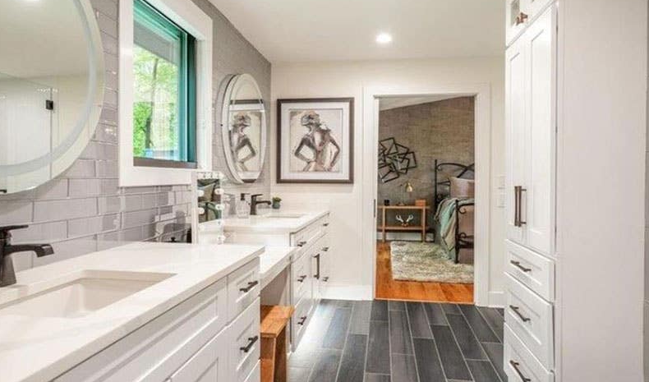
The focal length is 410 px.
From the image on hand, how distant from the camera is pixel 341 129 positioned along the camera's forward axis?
13.1ft

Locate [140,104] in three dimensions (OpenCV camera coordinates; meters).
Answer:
(-0.91, -0.42, 1.96)

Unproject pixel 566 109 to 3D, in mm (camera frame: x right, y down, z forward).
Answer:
(971, -329, 1640)

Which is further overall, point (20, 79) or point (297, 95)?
point (297, 95)

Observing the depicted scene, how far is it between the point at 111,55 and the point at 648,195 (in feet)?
7.24

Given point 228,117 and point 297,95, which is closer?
point 228,117

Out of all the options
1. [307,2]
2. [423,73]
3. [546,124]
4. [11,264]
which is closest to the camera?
[11,264]

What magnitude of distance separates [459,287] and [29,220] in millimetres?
4035

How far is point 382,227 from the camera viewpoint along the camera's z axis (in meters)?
7.46

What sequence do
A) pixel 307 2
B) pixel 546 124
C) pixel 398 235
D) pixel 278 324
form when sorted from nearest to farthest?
pixel 546 124
pixel 278 324
pixel 307 2
pixel 398 235

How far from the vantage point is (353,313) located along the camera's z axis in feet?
11.8

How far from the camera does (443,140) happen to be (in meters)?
7.79

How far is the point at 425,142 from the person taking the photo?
787 cm

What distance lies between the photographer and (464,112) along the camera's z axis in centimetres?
768

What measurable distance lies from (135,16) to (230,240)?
4.50 feet

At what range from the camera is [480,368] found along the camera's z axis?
8.59ft

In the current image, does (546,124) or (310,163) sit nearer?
(546,124)

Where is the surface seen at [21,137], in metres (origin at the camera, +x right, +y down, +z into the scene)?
(-0.93, -0.17, 1.23)

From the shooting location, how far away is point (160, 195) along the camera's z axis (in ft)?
6.84

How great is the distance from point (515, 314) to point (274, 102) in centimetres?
290

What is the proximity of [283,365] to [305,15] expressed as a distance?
2291 millimetres

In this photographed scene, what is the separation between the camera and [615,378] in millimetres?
1667

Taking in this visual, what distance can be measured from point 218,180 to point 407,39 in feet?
6.65
